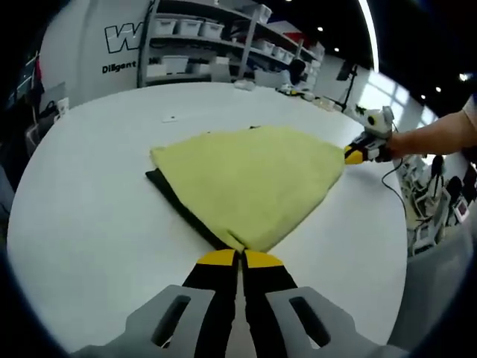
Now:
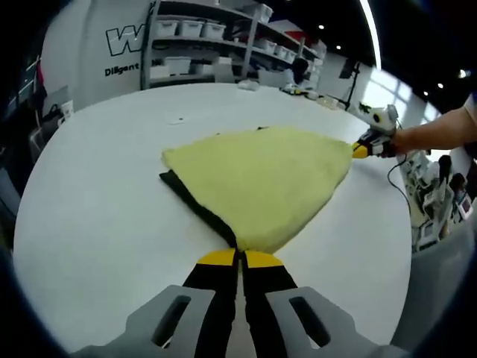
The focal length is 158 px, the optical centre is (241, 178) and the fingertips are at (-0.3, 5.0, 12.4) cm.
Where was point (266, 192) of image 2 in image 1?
[254, 192]
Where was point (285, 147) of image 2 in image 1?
[277, 147]
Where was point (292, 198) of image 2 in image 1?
[284, 199]
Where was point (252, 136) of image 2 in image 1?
[244, 135]
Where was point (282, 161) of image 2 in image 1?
[273, 161]
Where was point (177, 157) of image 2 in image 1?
[166, 156]
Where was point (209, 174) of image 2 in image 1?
[196, 173]
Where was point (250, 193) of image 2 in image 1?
[237, 193]
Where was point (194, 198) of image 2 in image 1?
[178, 197]
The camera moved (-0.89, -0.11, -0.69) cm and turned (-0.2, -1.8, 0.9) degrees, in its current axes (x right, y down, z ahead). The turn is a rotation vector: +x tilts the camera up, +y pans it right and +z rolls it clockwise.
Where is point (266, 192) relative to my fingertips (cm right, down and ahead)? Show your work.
Same point in image 1: (254, 192)
Lens distortion: small
Without the rotation = (254, 192) rotated by (0.2, 1.8, -0.9) degrees = (259, 191)
Shift in x = 259 - 266 = -7 px, too small to triangulate
Depth by eye ≈ 19.3 cm
Right of the camera = (x - centre x) * depth / focal length = (266 - 241) * 19.3 / 158 = 3.1 cm
Down from the camera = (y - centre y) * depth / focal length = (192 - 178) * 19.3 / 158 = 1.7 cm
Offset = (right, down, depth) - fingertips = (3.1, 1.7, 19.3) - (-0.3, 5.0, 12.4) = (3.4, -3.3, 6.9) cm
Would the fingertips close on that exact spot? no
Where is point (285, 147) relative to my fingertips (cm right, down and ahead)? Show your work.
Same point in image 1: (277, 147)
Lens distortion: small
Without the rotation = (277, 147) rotated by (0.2, 1.8, -0.9) degrees = (282, 146)
Shift in x = 282 - 285 = -3 px, too small to triangulate
Depth by eye ≈ 29.7 cm
Right of the camera ≈ 8.5 cm
Down from the camera ≈ -6.0 cm
Offset = (right, down, depth) - fingertips = (8.5, -6.0, 29.7) - (-0.3, 5.0, 12.4) = (8.8, -11.0, 17.3) cm
Would the fingertips close on that exact spot? no
